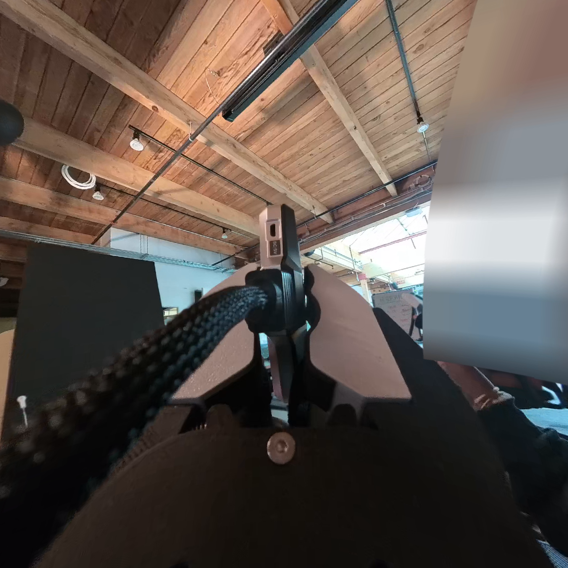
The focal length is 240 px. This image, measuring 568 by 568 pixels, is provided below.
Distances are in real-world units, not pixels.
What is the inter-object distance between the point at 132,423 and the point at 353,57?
312.4 cm

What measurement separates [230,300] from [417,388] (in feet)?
0.193

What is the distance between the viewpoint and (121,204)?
12.760 feet

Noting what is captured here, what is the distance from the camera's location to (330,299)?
9.7 centimetres

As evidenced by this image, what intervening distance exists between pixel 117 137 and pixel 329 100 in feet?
7.794

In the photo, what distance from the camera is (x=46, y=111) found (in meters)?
2.340

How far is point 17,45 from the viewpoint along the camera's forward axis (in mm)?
1849

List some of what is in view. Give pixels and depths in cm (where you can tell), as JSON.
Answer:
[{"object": "HDMI switch", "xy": [278, 243], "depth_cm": 11.0}, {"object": "thick black braided cable", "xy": [172, 347]}, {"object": "dark panel", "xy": [86, 322], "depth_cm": 55.9}]

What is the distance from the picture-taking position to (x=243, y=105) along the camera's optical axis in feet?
6.861

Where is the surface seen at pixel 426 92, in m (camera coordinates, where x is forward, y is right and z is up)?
(2.637, 1.573, 2.123)

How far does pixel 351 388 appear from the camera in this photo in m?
0.065

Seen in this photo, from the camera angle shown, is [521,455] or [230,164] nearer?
[521,455]

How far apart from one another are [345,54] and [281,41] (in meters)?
0.887

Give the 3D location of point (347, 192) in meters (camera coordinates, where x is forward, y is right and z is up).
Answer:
(4.402, 1.172, 1.686)

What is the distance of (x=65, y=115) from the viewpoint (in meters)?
2.401

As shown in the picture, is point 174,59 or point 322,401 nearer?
point 322,401

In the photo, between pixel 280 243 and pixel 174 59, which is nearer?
pixel 280 243

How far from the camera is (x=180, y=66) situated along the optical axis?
2.118 metres
